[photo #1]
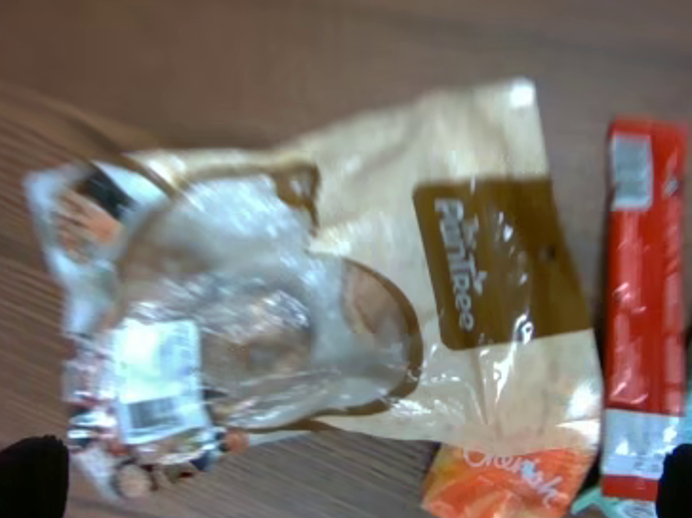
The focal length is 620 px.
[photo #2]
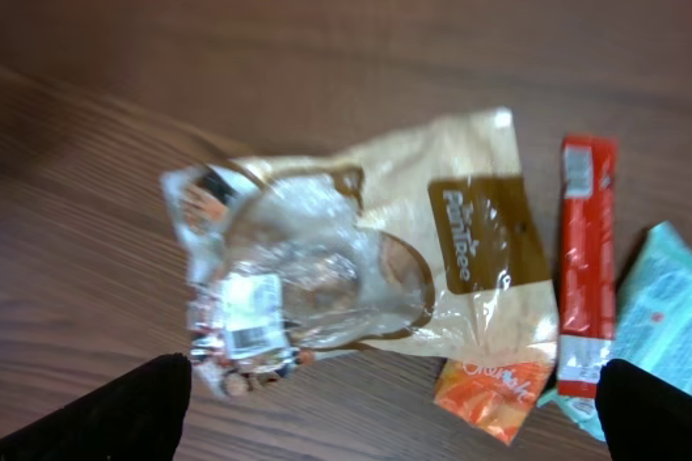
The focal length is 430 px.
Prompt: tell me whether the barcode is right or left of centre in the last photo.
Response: Right.

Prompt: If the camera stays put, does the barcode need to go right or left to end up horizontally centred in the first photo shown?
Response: Left.

